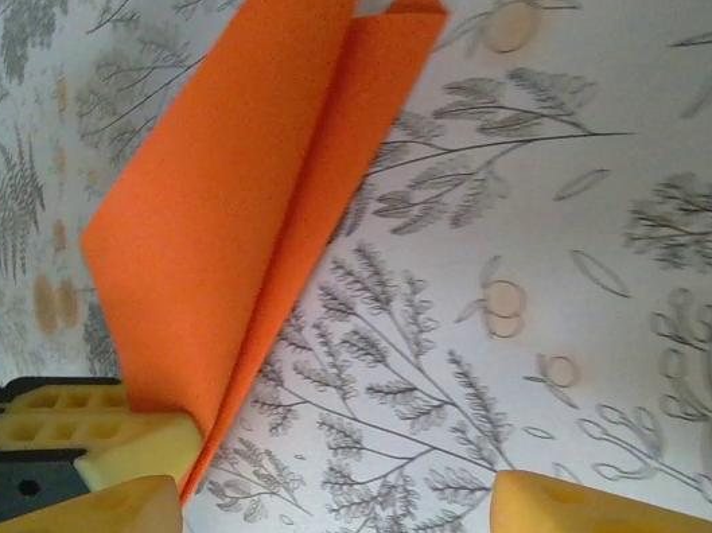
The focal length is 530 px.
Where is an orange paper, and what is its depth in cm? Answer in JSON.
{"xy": [207, 237], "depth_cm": 14.3}
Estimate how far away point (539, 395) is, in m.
0.12
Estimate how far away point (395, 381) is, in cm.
14.7
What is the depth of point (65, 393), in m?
0.18
